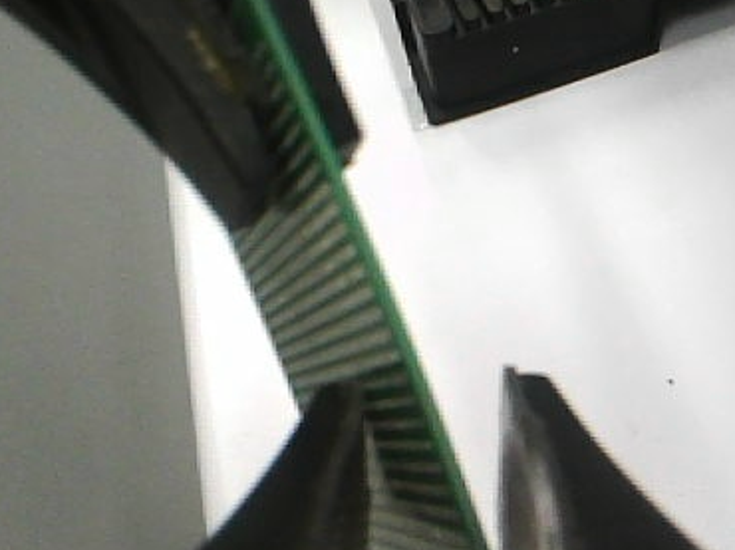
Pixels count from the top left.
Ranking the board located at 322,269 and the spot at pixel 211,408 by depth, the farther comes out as the spot at pixel 211,408.
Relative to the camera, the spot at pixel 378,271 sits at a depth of 10.1 cm.
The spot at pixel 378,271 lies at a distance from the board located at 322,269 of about 1.4 cm.
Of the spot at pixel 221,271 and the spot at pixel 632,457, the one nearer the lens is the spot at pixel 632,457.
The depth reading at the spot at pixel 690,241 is 31.7 cm.
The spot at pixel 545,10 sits 34.8 cm from the camera.
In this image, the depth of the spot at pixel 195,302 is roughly 35.4 cm.
